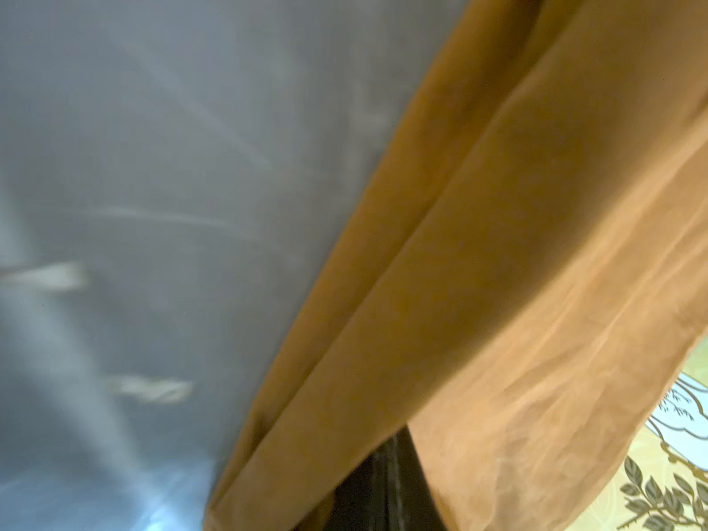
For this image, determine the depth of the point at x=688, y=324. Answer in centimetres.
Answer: 19.3 cm.
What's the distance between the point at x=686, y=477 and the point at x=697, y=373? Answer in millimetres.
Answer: 175 mm.
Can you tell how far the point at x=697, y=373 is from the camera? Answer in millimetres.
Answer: 517 mm.
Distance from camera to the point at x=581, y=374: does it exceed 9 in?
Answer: Nope.
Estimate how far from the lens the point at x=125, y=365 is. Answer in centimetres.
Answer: 6.0 cm.
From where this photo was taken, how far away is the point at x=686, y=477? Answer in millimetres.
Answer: 481 mm.
